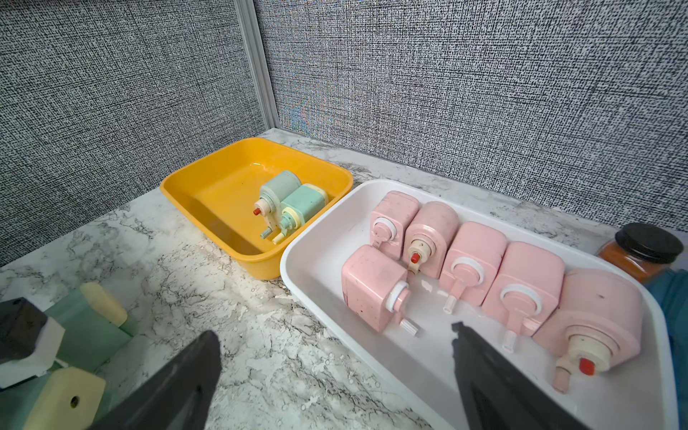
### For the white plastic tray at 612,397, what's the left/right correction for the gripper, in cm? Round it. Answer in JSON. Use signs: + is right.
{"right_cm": 26}

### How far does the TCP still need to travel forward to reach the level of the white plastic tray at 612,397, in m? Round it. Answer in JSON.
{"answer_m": 0.07}

